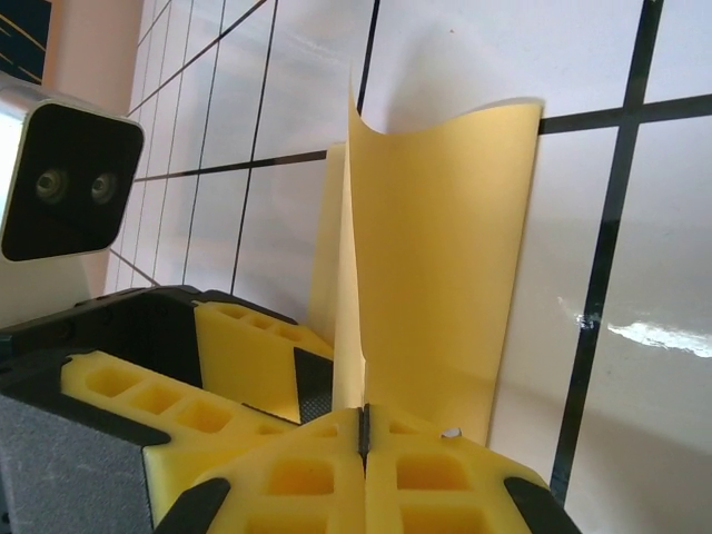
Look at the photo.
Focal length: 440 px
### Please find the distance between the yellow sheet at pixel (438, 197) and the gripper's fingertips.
Roughly 71mm

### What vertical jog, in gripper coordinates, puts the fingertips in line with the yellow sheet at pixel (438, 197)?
Up 34mm

